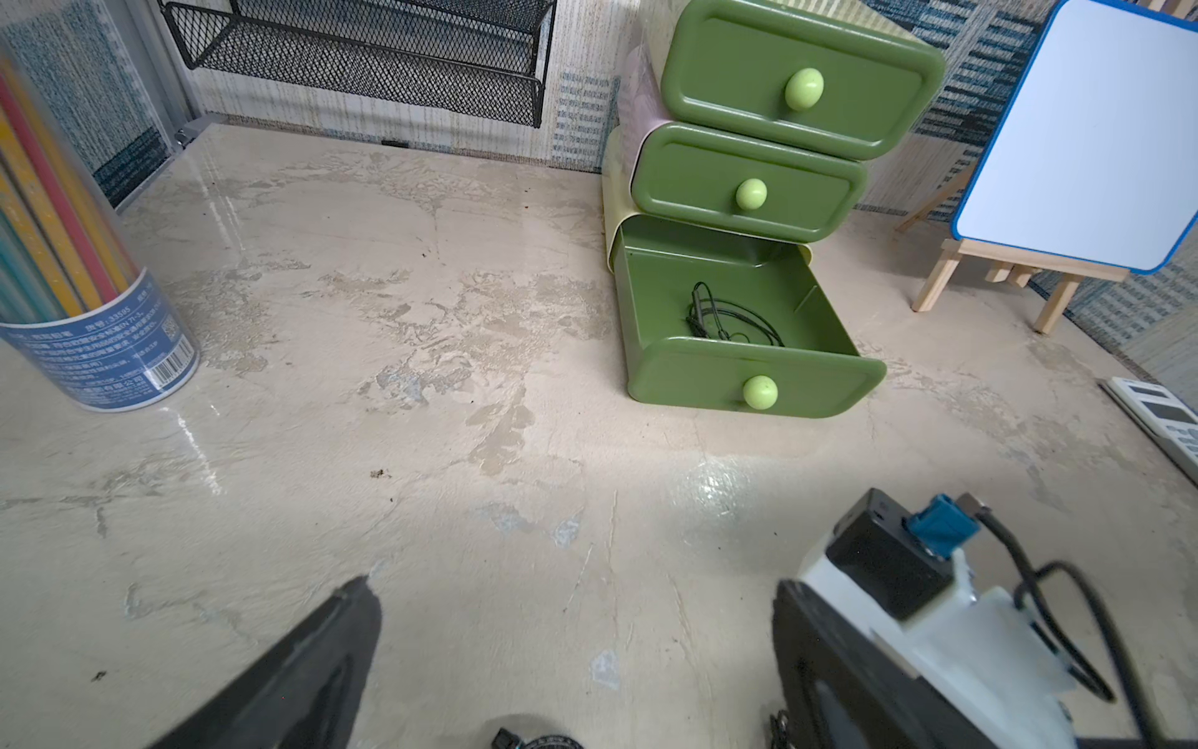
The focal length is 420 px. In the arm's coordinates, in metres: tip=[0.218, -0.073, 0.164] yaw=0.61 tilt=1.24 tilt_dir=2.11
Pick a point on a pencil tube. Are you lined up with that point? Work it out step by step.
Pencil tube: pixel (106, 292)
Spot straight below the gripper: (517, 702)
Gap right in the picture ~ -0.234 m
Gap up in the picture ~ 0.148 m
Picture right, in the arm's axes = (cos(yaw), sin(yaw)) = (cos(0.61), sin(0.61)) = (0.820, 0.573)
Picture up, in the arm's axes = (-sin(yaw), cos(yaw)) = (-0.573, 0.820)
Move = gap right * picture right + gap up * picture up = -0.234 * (0.820, 0.573) + 0.148 * (-0.573, 0.820) = (-0.277, -0.013) m
Target = tip + move = (0.218, -0.073) + (-0.277, -0.013) = (-0.059, -0.086) m
Distance to move = sqrt((-0.277)**2 + (-0.013)**2) = 0.277 m
Lined up (within 0.02 m)? 0.277 >= 0.02, so no
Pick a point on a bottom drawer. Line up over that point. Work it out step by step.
Bottom drawer: pixel (684, 370)
Spot straight below the gripper: (517, 702)
Gap right in the picture ~ 0.100 m
Gap up in the picture ~ 0.179 m
Picture right, in the arm's axes = (cos(yaw), sin(yaw)) = (cos(0.61), sin(0.61)) = (0.820, 0.573)
Picture up, in the arm's axes = (-sin(yaw), cos(yaw)) = (-0.573, 0.820)
Move = gap right * picture right + gap up * picture up = 0.100 * (0.820, 0.573) + 0.179 * (-0.573, 0.820) = (-0.021, 0.204) m
Target = tip + move = (0.218, -0.073) + (-0.021, 0.204) = (0.197, 0.131) m
Distance to move = sqrt((-0.021)**2 + 0.204**2) = 0.205 m
Already lined up (within 0.02 m)? 0.205 >= 0.02, so no
